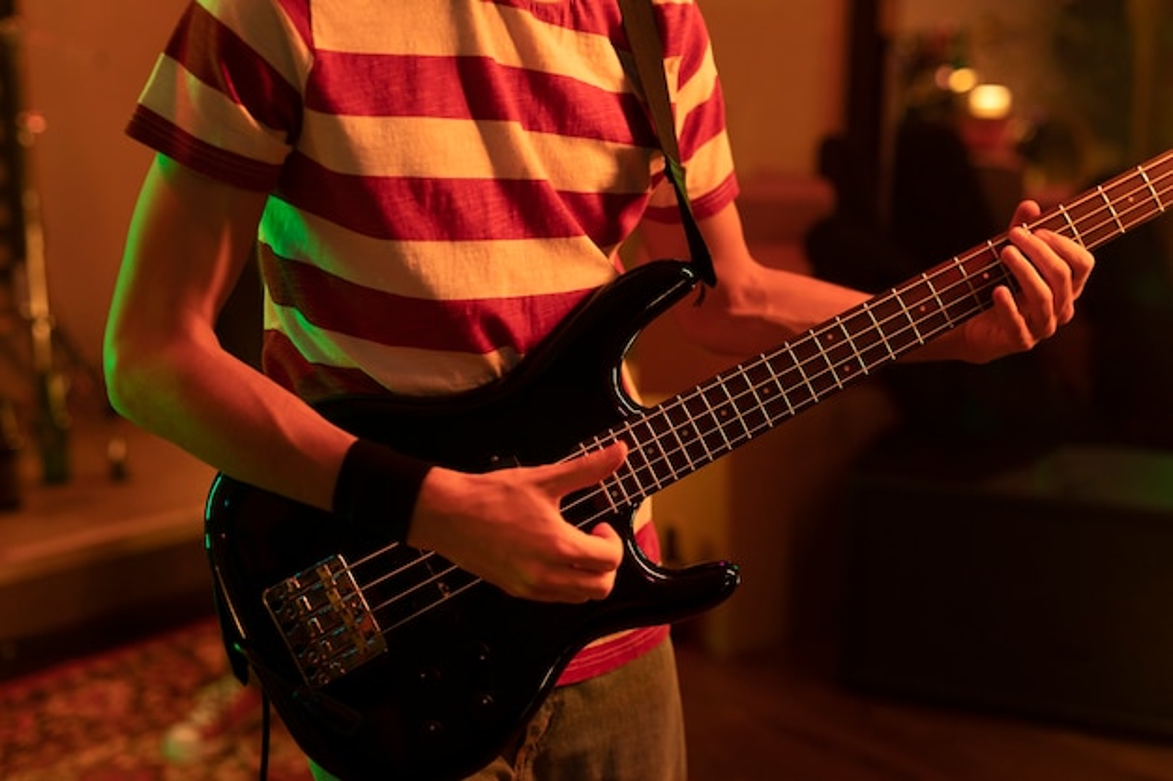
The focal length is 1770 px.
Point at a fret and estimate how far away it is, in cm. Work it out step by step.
Pixel: (742, 405)
Edge pixels: (735, 369), (748, 437)
Size in pixels = sqrt((748 - 735)**2 + (437 - 369)**2) = 69 px
Actual size ~ 5.3 cm
Distance = focal length * actual size / size in pixels = 1770 * 5.3 / 69 = 136.0 cm
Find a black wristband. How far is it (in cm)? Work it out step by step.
Pixel: (379, 489)
Edge pixels: (368, 441), (388, 538)
Size in pixels = sqrt((388 - 368)**2 + (538 - 441)**2) = 99 px
Actual size ~ 6.6 cm
Distance = focal length * actual size / size in pixels = 1770 * 6.6 / 99 = 118.0 cm
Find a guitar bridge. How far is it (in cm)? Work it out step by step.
Pixel: (325, 620)
Edge pixels: (300, 572), (349, 671)
Size in pixels = sqrt((349 - 300)**2 + (671 - 572)**2) = 110 px
Actual size ~ 7.9 cm
Distance = focal length * actual size / size in pixels = 1770 * 7.9 / 110 = 127.1 cm
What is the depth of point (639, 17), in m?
1.320
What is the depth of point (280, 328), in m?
1.297
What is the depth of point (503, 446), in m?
1.278
